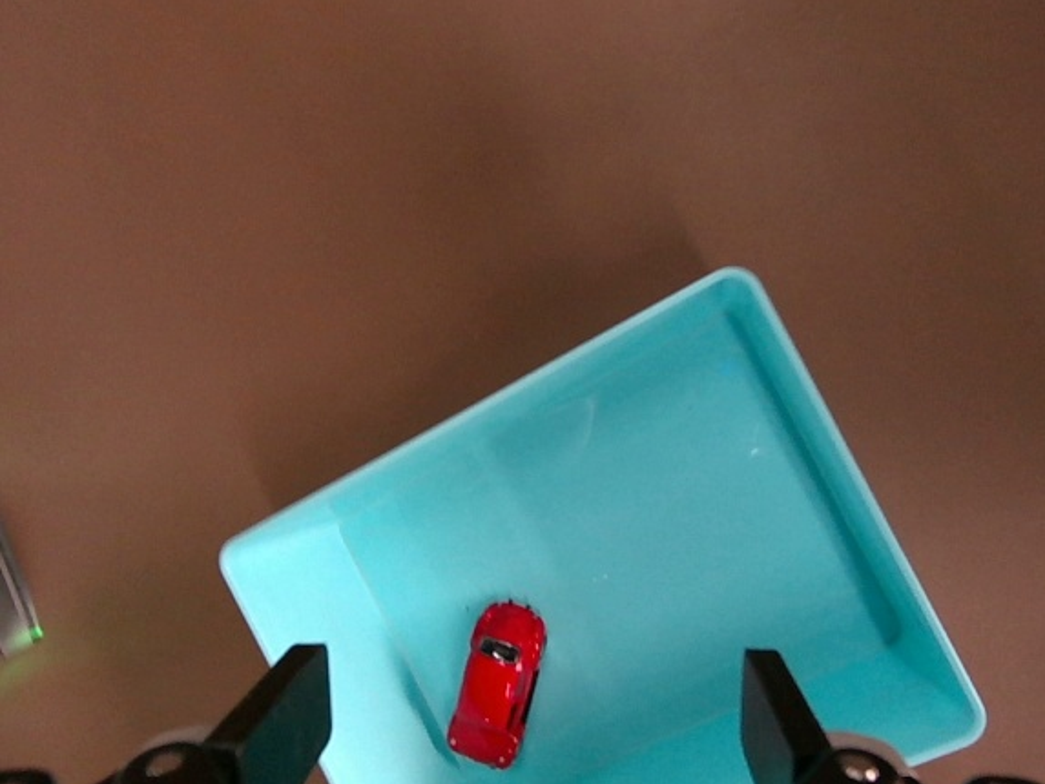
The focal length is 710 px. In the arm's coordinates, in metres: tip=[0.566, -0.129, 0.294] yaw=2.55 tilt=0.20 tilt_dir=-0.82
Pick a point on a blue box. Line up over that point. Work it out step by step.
Blue box: at (662, 491)
Spot straight below the gripper: (654, 471)
Error right in the picture ≈ 0.005 m
Error up in the picture ≈ -0.012 m
Picture right, in the arm's axes = (cos(yaw), sin(yaw)) = (cos(2.55), sin(2.55)) = (-0.830, 0.558)
Picture up, in the arm's axes = (-sin(yaw), cos(yaw)) = (-0.558, -0.830)
Move = error right × picture right + error up × picture up = 0.005 × (-0.830, 0.558) + (-0.012) × (-0.558, -0.830) = (0.003, 0.013) m
Target = tip + move = (0.566, -0.129) + (0.003, 0.013) = (0.569, -0.116) m
Length of the move = √(0.003² + 0.013²) = 0.013 m
Lined up before the move (within 0.02 m)? 0.013 < 0.02, so yes
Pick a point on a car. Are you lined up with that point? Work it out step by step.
Car: at (487, 724)
Spot straight below the gripper: (654, 471)
Error right in the picture ≈ -0.100 m
Error up in the picture ≈ -0.151 m
Picture right, in the arm's axes = (cos(yaw), sin(yaw)) = (cos(2.55), sin(2.55)) = (-0.830, 0.558)
Picture up, in the arm's axes = (-sin(yaw), cos(yaw)) = (-0.558, -0.830)
Move = error right × picture right + error up × picture up = -0.100 × (-0.830, 0.558) + (-0.151) × (-0.558, -0.830) = (0.167, 0.070) m
Target = tip + move = (0.566, -0.129) + (0.167, 0.070) = (0.733, -0.059) m
Length of the move = √(0.167² + 0.070²) = 0.181 m
Lined up (within 0.02 m)? 0.181 ≥ 0.02, so no
